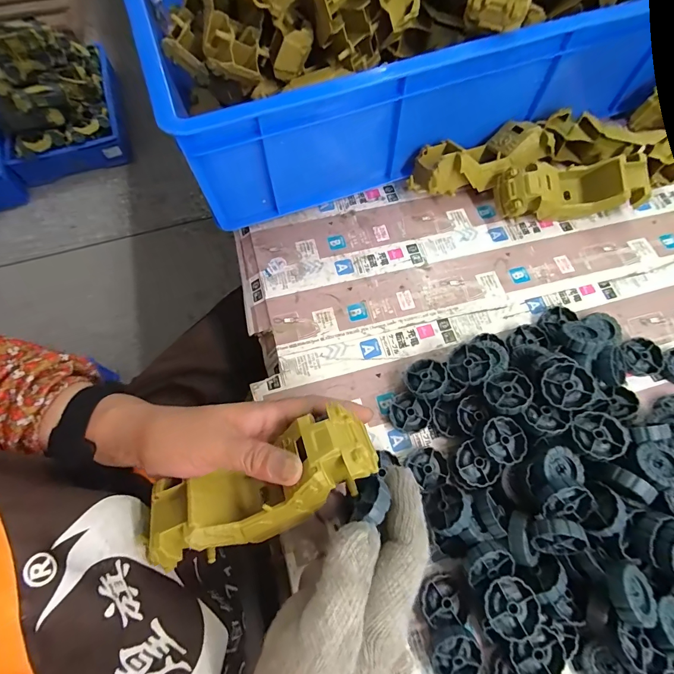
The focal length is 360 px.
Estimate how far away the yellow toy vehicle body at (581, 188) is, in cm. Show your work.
Opposite edges: (493, 198), (650, 184)
True span: about 18.1 cm
Apparent span = sqrt((650 - 493)^2 + (198 - 184)^2) = 158 px
Depth = focal length * true span / apparent span = 360 * 18.1 / 158 = 41.2 cm
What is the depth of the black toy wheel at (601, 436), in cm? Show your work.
Opposite edges: (571, 436), (630, 436)
True span: about 5.0 cm
Apparent span = 630 - 571 = 59 px
Depth = focal length * true span / apparent span = 360 * 5.0 / 59 = 30.5 cm
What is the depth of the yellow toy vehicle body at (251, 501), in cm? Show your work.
Opposite edges: (146, 545), (372, 444)
True span: about 17.4 cm
Apparent span = sqrt((372 - 146)^2 + (545 - 444)^2) = 248 px
Depth = focal length * true span / apparent span = 360 * 17.4 / 248 = 25.3 cm
